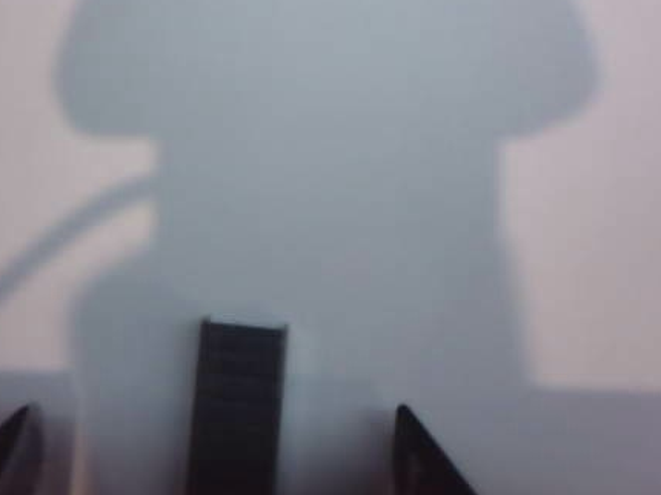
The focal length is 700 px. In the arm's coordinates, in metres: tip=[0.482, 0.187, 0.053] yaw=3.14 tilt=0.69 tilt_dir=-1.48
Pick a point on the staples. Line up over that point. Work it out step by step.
Staples: pixel (235, 414)
Going straight down, the gripper lands at: (219, 417)
Offset right in the image ~ 0.002 m
Offset up in the image ~ 0.001 m
Image right, in the arm's axes = (cos(yaw), sin(yaw)) = (cos(3.14), sin(3.14)) = (-1.000, 0.002)
Image up, in the arm's axes = (-sin(yaw), cos(yaw)) = (-0.002, -1.000)
Move = offset right * image right + offset up * image up = 0.002 * (-1.000, 0.002) + 0.001 * (-0.002, -1.000) = (-0.002, -0.001) m
Goal = tip + move = (0.482, 0.187) + (-0.002, -0.001) = (0.480, 0.186) m
Length of the move = sqrt((-0.002)**2 + (-0.001)**2) = 0.002 m
Lined up before the move (within 0.02 m)? 0.002 < 0.02, so yes
